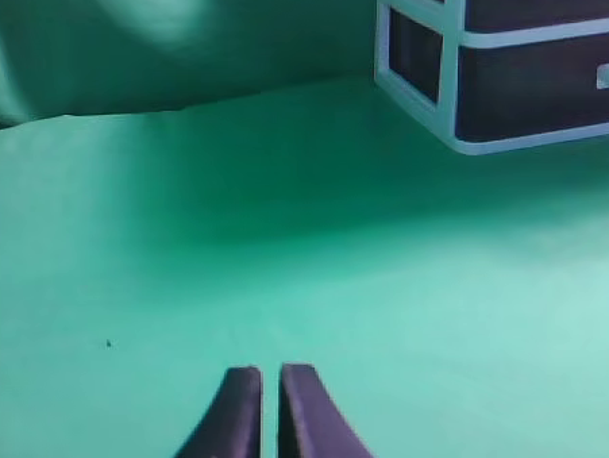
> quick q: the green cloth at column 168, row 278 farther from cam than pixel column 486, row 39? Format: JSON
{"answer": false}
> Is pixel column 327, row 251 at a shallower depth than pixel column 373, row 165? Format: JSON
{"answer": true}
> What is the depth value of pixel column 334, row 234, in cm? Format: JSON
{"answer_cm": 48.8}
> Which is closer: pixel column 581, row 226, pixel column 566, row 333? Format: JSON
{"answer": "pixel column 566, row 333"}
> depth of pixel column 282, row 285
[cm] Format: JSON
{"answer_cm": 43.5}
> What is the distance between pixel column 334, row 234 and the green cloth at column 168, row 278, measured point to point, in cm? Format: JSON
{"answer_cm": 12.6}
